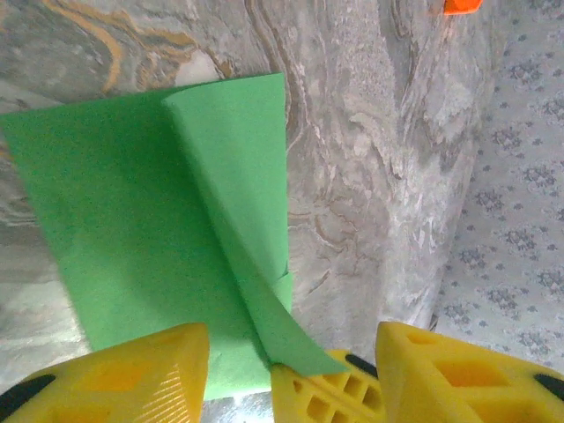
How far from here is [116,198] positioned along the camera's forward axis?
0.101 m

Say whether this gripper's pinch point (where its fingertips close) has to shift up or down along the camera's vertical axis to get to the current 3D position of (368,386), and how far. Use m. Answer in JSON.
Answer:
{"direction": "down", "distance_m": 0.057}

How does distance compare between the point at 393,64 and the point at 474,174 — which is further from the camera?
the point at 474,174

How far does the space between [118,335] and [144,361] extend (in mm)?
52

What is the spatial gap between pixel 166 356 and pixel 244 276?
7.0 cm

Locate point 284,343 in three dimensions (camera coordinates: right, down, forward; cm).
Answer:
(-0.1, 6.1, 16.1)

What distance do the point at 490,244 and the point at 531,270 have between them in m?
0.078

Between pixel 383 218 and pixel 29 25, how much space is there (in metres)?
0.261

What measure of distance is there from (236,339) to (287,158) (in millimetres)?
88

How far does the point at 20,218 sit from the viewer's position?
83 mm

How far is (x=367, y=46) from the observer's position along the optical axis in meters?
0.196

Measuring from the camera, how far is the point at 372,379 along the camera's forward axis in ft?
0.597

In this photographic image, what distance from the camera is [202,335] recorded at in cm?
8.8

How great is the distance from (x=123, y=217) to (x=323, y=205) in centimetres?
12.2

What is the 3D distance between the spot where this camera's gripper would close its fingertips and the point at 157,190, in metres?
0.062

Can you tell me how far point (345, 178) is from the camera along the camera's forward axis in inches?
8.48

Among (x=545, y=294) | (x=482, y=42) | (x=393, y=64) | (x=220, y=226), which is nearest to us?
(x=220, y=226)

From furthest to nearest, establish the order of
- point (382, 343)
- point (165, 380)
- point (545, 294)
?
point (545, 294), point (382, 343), point (165, 380)

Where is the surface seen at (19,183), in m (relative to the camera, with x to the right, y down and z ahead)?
(-0.064, -0.007, 0.082)

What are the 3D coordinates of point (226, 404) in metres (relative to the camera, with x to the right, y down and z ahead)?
(-0.030, 0.098, 0.175)

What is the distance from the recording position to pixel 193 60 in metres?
0.110

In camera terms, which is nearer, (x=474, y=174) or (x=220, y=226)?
(x=220, y=226)

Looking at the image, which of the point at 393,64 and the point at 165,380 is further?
the point at 393,64

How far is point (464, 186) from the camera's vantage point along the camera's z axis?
56.1 cm

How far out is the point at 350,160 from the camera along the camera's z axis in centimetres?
21.5

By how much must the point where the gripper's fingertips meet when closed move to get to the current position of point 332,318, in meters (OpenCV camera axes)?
(0.033, 0.044, 0.164)

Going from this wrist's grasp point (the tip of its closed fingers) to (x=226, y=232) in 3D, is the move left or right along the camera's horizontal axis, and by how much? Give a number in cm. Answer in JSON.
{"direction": "left", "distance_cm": 2.4}
